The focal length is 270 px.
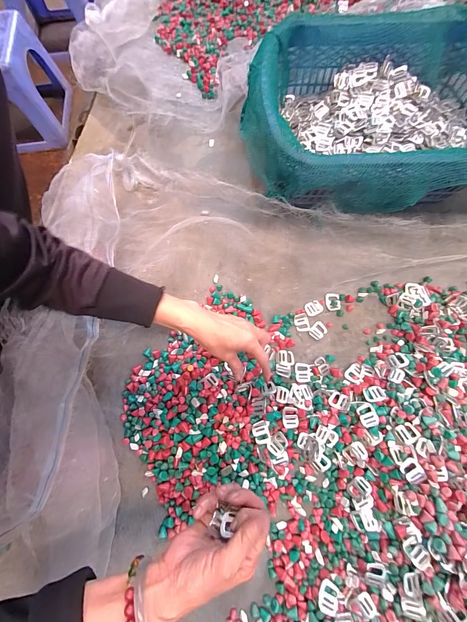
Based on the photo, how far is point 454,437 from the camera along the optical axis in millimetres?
388

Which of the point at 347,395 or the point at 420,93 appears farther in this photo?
the point at 420,93

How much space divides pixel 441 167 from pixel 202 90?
578mm

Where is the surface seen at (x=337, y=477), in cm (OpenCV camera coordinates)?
(16.4, 26.1, 42.4)

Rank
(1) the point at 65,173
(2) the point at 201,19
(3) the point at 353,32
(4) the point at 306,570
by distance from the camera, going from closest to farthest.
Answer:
(4) the point at 306,570 → (1) the point at 65,173 → (3) the point at 353,32 → (2) the point at 201,19

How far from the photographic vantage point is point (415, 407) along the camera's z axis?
40.9 cm

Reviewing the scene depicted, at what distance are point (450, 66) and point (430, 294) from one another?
0.508 metres

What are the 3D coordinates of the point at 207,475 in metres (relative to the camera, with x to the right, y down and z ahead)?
(-0.039, 0.253, 0.414)

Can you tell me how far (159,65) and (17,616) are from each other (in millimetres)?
1011

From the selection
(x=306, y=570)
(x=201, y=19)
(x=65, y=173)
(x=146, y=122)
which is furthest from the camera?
(x=201, y=19)

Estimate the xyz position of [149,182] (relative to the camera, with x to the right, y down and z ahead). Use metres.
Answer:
(-0.181, -0.276, 0.579)

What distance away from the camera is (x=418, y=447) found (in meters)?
0.386

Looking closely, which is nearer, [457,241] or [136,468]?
[136,468]

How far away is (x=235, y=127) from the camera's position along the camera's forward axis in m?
0.618

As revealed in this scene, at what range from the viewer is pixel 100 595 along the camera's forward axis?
0.256m

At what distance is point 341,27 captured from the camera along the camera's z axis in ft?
1.681

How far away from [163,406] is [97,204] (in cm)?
34.7

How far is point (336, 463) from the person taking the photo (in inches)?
16.91

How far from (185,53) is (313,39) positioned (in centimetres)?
36.6

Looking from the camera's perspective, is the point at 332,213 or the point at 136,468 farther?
the point at 332,213

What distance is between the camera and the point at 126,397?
461mm

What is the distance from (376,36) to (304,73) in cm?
14.0

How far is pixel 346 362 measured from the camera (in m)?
0.481
